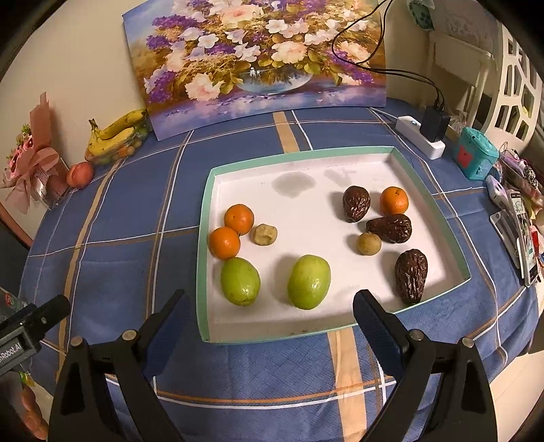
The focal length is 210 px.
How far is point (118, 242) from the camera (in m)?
0.276
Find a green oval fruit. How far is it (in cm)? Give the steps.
Pixel: (308, 283)
Endpoints: (300, 308), (318, 256)
Span in pixels = √((318 − 300)² + (308 − 256)²) = 55 px
Physical span ≈ 5.0 cm
Distance from the camera = focal length × physical span ÷ span in pixels = 210 × 5.0 ÷ 55 = 19.1 cm
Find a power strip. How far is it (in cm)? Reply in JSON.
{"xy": [408, 126], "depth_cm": 31.8}
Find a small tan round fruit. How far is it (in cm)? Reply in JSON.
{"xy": [369, 243], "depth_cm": 20.1}
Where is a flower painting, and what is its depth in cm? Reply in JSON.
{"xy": [208, 62], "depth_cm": 32.3}
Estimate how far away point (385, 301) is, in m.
0.186
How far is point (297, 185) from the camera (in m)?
0.285
